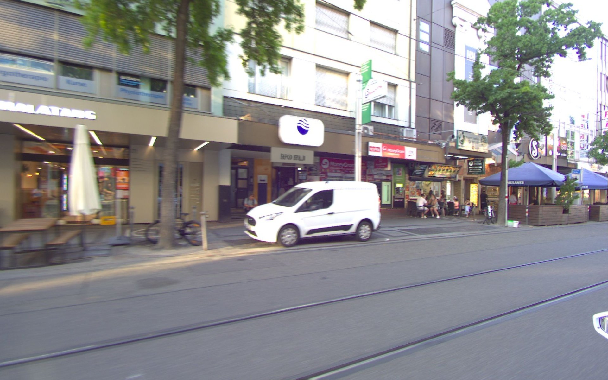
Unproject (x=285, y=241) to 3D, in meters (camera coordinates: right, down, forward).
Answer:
(-0.59, 1.31, 8.71)

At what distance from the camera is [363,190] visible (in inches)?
392

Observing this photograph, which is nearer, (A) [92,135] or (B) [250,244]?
(B) [250,244]

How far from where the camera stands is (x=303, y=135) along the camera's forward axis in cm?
1188

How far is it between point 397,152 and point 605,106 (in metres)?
30.7

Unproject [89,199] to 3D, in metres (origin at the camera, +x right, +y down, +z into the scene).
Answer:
(-5.01, 0.16, 7.19)

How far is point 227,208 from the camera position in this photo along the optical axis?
506 inches

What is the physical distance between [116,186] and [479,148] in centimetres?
1807

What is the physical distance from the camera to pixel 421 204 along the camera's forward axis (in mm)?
17429

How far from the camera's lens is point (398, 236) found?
10.6 meters

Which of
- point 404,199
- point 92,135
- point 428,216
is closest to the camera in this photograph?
point 92,135

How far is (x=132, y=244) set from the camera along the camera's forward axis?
8190 mm

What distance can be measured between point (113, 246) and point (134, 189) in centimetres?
409

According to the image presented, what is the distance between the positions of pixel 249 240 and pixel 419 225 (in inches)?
308

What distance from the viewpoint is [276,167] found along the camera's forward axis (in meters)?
18.3

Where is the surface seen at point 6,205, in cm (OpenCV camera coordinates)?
(-926, 40, 961)

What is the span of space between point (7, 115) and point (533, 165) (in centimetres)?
2284

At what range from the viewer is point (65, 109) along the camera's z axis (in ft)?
27.3

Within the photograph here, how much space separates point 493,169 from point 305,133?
16.9m

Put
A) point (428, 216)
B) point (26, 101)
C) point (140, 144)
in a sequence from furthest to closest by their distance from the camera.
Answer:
point (428, 216)
point (140, 144)
point (26, 101)

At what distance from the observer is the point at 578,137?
32630 mm

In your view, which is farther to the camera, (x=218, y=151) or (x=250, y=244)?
(x=218, y=151)
